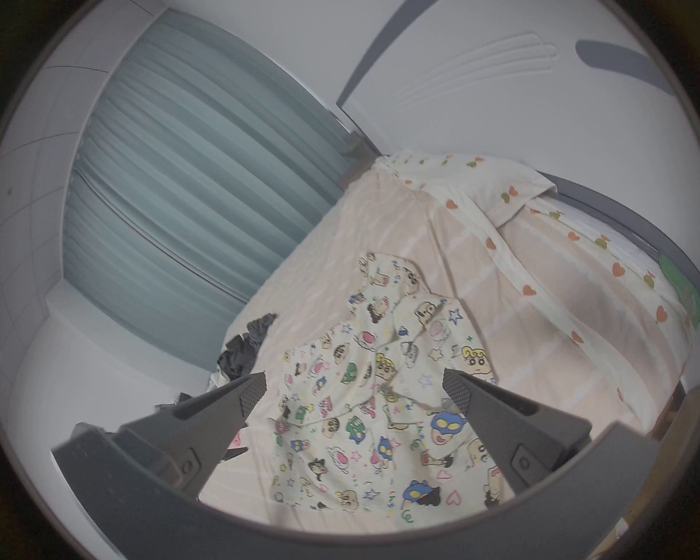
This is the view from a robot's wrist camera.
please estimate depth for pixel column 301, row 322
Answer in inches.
25.9 inches

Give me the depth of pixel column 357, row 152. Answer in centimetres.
112.6 centimetres

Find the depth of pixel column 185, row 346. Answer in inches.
73.9 inches

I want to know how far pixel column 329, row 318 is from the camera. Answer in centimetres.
55.1 centimetres

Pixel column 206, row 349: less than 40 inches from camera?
no

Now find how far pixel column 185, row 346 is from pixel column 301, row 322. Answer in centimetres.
241.9 centimetres

